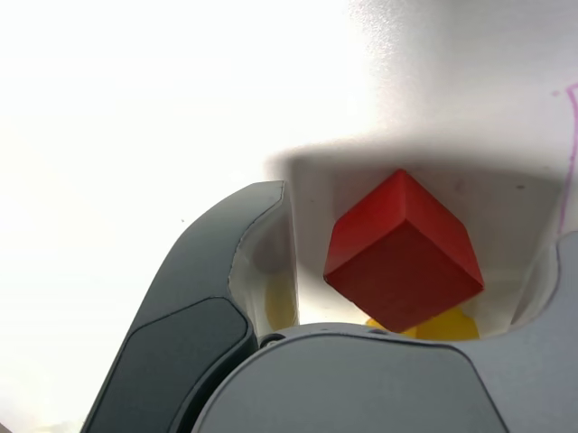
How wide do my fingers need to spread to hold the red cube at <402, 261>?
Something like 5 cm.
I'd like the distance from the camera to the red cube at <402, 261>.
It's 12 cm away.
